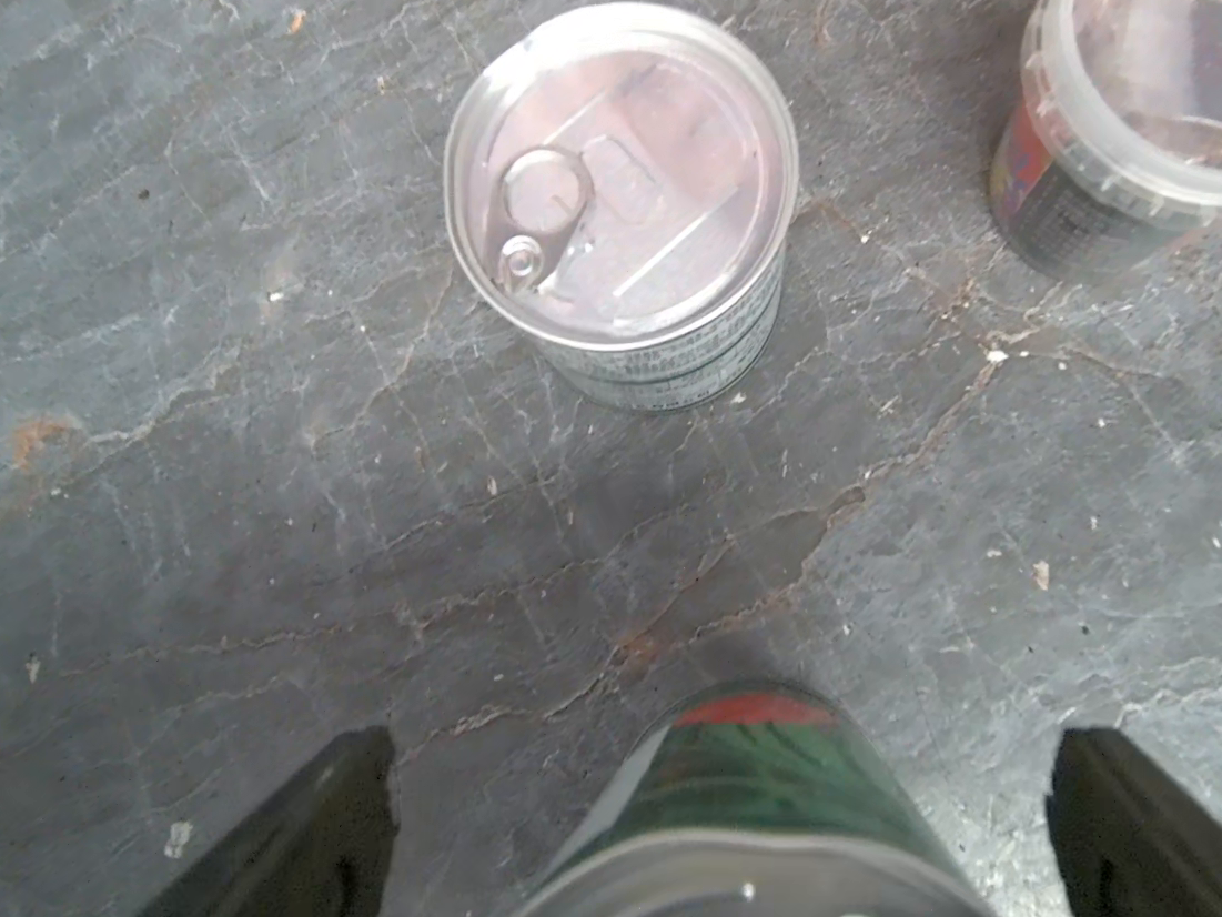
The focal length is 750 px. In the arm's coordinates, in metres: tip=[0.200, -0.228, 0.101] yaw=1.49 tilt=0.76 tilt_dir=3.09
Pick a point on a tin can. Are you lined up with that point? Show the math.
Tin can: at (625, 149)
Spot straight below the gripper: (724, 688)
Offset right in the image ≈ -0.020 m
Offset up in the image ≈ 0.109 m
Image right, in the arm's axes = (cos(yaw), sin(yaw)) = (cos(1.49), sin(1.49)) = (0.081, 0.997)
Image up, in the arm's axes = (-sin(yaw), cos(yaw)) = (-0.997, 0.081)
Move = offset right × image right + offset up × image up = -0.020 × (0.081, 0.997) + 0.109 × (-0.997, 0.081) = (-0.110, -0.011) m
Goal = tip + move = (0.200, -0.228) + (-0.110, -0.011) = (0.090, -0.239) m
Length of the move = √((-0.110)² + (-0.011)²) = 0.111 m
Lined up (within 0.02 m)? 0.111 ≥ 0.02, so no
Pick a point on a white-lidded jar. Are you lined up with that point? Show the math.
White-lidded jar: at (1202, 52)
Spot straight below the gripper: (724, 688)
Offset right in the image ≈ 0.104 m
Offset up in the image ≈ 0.126 m
Image right, in the arm's axes = (cos(yaw), sin(yaw)) = (cos(1.49), sin(1.49)) = (0.081, 0.997)
Image up, in the arm's axes = (-sin(yaw), cos(yaw)) = (-0.997, 0.081)
Move = offset right × image right + offset up × image up = 0.104 × (0.081, 0.997) + 0.126 × (-0.997, 0.081) = (-0.117, 0.114) m
Goal = tip + move = (0.200, -0.228) + (-0.117, 0.114) = (0.083, -0.114) m
Length of the move = √((-0.117)² + 0.114²) = 0.163 m
Lined up (within 0.02 m)? 0.163 ≥ 0.02, so no
